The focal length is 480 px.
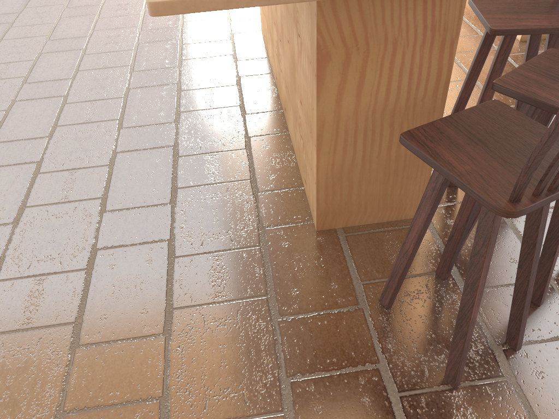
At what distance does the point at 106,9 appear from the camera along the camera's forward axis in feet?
15.9

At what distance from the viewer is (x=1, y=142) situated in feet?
10.2

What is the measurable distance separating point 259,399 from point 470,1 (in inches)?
77.0

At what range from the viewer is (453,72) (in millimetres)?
3501

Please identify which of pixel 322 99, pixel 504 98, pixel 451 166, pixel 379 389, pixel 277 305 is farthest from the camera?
pixel 504 98

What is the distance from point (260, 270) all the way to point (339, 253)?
1.23 feet

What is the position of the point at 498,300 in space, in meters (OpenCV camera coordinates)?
(0.91, 0.38, 2.01)

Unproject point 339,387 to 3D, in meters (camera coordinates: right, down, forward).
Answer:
(0.22, 0.65, 1.77)

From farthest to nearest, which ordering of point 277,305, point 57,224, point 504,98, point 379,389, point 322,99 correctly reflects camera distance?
point 504,98 > point 57,224 > point 277,305 > point 322,99 > point 379,389

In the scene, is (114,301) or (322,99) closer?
(322,99)

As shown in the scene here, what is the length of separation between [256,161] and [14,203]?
135cm

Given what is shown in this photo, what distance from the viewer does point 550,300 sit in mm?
2003

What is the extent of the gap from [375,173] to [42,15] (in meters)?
4.21

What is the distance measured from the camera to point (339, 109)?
1.93m

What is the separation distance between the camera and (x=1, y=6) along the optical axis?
5049 mm

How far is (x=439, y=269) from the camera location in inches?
82.4

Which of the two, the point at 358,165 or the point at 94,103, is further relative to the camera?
the point at 94,103

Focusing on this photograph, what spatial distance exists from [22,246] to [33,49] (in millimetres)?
2522

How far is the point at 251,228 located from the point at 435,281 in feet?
2.95

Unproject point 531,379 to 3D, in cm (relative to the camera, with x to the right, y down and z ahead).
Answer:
(91, 62, 175)

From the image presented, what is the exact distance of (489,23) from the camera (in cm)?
202

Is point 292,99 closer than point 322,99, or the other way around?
point 322,99

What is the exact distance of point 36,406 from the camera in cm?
177
